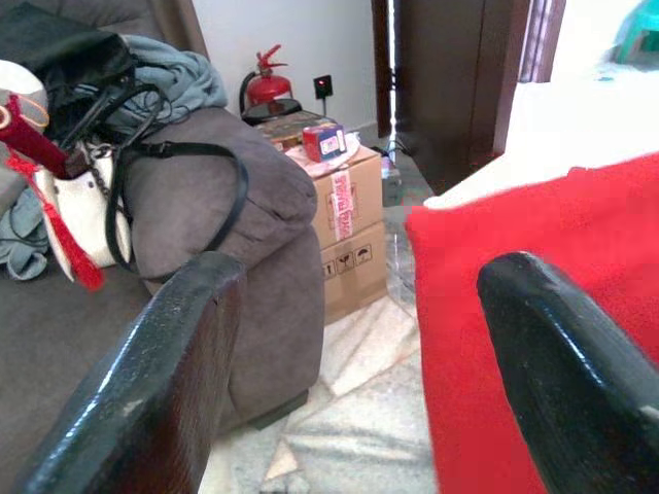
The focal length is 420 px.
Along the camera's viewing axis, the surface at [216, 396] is 3.1 in out.
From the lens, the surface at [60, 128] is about 25.8 in away.
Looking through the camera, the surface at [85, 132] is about 25.9 in away.
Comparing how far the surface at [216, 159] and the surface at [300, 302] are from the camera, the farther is the surface at [300, 302].
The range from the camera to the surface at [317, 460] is 33.6 in.
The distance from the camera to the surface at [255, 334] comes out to 28.1 in.
